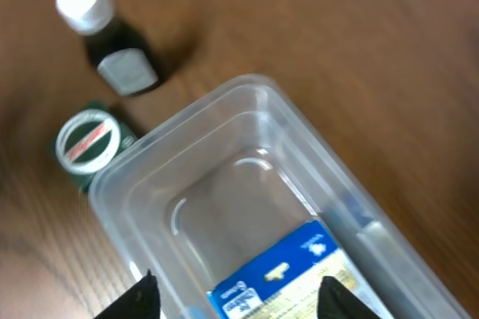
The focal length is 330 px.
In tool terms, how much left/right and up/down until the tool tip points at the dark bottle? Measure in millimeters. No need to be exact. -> 93 left, 48 up
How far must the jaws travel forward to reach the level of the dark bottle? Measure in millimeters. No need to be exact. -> 209
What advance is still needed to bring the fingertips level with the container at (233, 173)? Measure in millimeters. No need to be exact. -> 200
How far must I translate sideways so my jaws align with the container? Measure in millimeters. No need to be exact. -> 5 left
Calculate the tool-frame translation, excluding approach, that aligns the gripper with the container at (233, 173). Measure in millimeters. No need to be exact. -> 5 left, 45 down
